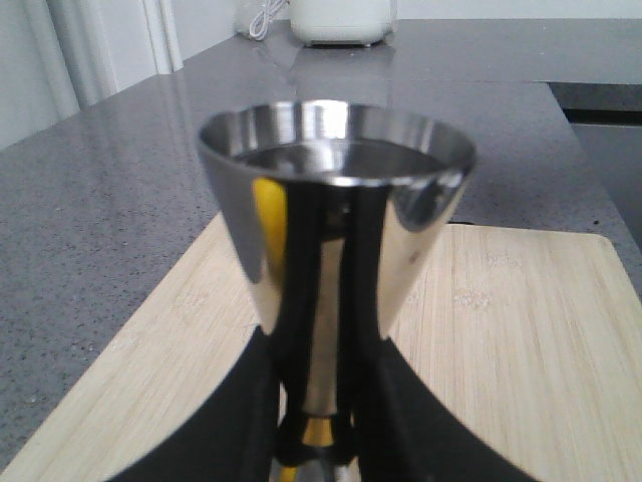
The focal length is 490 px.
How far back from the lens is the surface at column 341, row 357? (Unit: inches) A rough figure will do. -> Approx. 3 in.
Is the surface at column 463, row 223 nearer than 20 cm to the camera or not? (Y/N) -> N.
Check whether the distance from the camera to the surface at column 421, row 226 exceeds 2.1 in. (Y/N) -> Y.
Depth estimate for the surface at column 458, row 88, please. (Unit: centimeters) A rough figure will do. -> Approx. 72 cm.
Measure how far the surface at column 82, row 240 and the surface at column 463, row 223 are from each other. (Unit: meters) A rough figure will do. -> Approx. 0.30 m.
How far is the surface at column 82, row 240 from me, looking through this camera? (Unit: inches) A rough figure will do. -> Approx. 15 in.
